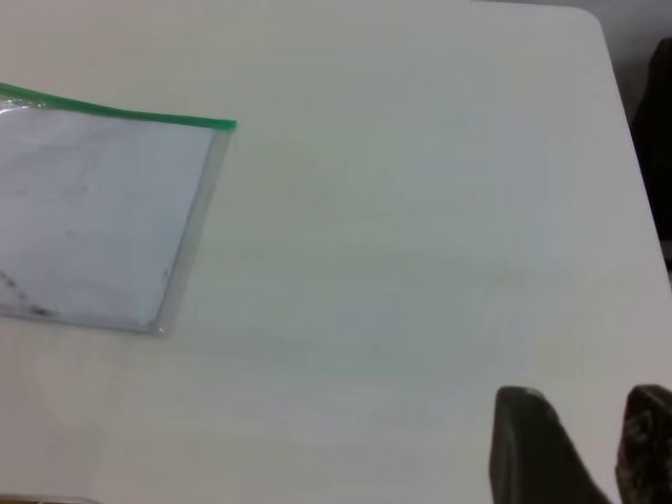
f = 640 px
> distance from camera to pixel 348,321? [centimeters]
It's roughly 51.6 centimeters from the lens.
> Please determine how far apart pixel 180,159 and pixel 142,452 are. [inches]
Roughly 10.7 inches in a straight line.
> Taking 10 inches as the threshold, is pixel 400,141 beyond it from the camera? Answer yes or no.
yes
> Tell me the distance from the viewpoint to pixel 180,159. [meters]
Estimated at 0.601 meters.
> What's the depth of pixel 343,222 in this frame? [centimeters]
Estimated at 56.9 centimeters.
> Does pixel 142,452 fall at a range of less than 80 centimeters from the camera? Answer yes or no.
yes
